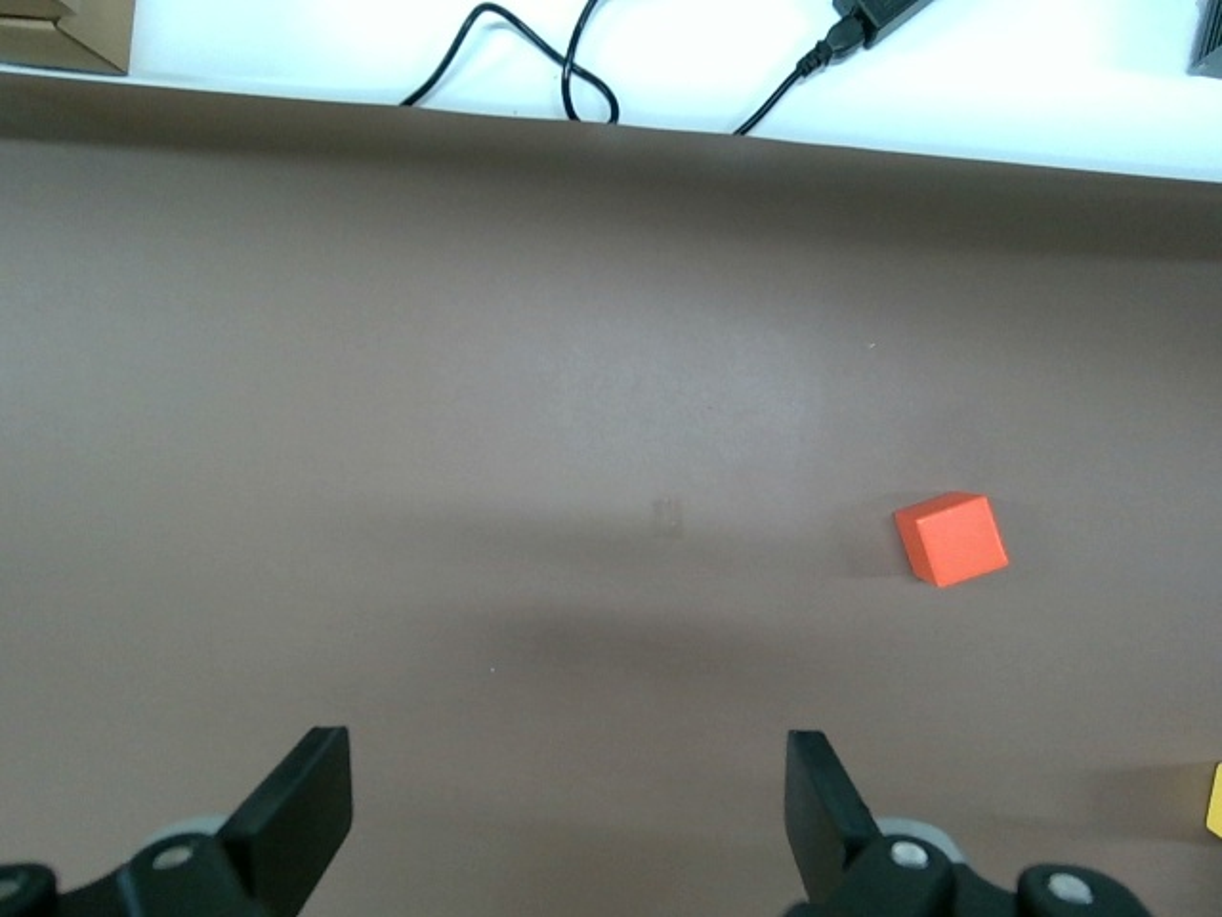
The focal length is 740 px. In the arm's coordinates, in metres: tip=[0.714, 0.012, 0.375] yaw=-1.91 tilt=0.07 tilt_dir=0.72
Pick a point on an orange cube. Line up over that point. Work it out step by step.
Orange cube: at (951, 539)
Spot straight below the gripper: (638, 524)
Gap right in the image: about 0.210 m
Gap up in the image: about -0.008 m
Image right, in the arm's axes = (cos(yaw), sin(yaw)) = (cos(-1.91), sin(-1.91)) = (-0.333, -0.943)
Image up, in the arm's axes = (-sin(yaw), cos(yaw)) = (0.943, -0.333)
Move = gap right * image right + gap up * image up = 0.210 * (-0.333, -0.943) + (-0.008) * (0.943, -0.333) = (-0.077, -0.195) m
Goal = tip + move = (0.714, 0.012) + (-0.077, -0.195) = (0.637, -0.183) m
Distance to move = sqrt((-0.077)^2 + (-0.195)^2) = 0.210 m
Lined up before the move (within 0.02 m)? 0.210 >= 0.02, so no
